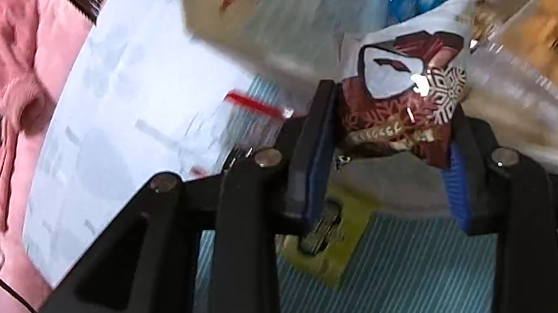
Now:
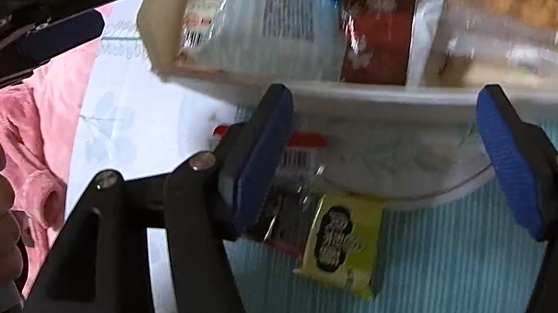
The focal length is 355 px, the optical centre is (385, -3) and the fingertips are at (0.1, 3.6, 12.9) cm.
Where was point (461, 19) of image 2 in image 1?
[496, 61]
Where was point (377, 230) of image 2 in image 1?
[362, 229]
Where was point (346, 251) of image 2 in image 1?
[329, 241]
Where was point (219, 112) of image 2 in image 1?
[237, 79]
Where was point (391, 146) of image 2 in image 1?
[395, 156]
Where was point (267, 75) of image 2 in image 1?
[306, 63]
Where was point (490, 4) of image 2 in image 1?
[526, 55]
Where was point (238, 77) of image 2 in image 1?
[275, 58]
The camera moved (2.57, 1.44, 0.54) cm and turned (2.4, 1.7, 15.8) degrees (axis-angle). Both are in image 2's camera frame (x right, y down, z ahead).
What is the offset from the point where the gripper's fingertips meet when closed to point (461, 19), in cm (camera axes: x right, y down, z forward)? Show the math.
Match in image 1: (496, 61)
Lens distortion: too large to triangulate
Estimated depth: about 18.2 cm
Right of the camera = (x - centre x) * depth / focal length = (461 - 385) * 18.2 / 355 = 3.9 cm
Down from the camera = (y - centre y) * depth / focal length = (19 - (-3)) * 18.2 / 355 = 1.1 cm
From the fingertips = (right, down, depth) - fingertips = (3.9, 1.1, 18.2) - (0.1, 3.6, 12.9) = (3.8, -2.5, 5.3) cm
Would closing now pinch that exact spot? no
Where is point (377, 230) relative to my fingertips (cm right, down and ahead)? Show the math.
Match in image 1: (362, 229)
Lens distortion: too large to triangulate
Estimated depth: about 17.3 cm
Right of the camera: about -0.5 cm
Down from the camera: about 13.5 cm
From the fingertips = (right, down, depth) - fingertips = (-0.5, 13.5, 17.3) - (0.1, 3.6, 12.9) = (-0.6, 9.9, 4.4) cm
Would closing now pinch that exact spot? no
